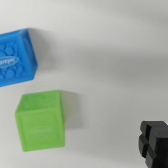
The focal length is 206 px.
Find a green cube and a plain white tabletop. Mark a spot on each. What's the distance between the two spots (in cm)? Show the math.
Green cube: pixel (40, 121), depth: about 24.6 cm
Plain white tabletop: pixel (124, 34), depth: about 26.8 cm
Offset in the image plane: about 15.2 cm
Depth offset = 26.8 - 24.6 = 2.2 cm
Distance = sqrt(offset in the image plane^2 + depth offset^2) = sqrt(15.2^2 + 2.2^2) = 15.4 cm
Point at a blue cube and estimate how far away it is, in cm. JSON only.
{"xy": [6, 59], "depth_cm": 22.4}
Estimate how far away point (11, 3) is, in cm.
25.5
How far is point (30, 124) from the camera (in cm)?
24.7
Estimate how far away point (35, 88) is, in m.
0.290
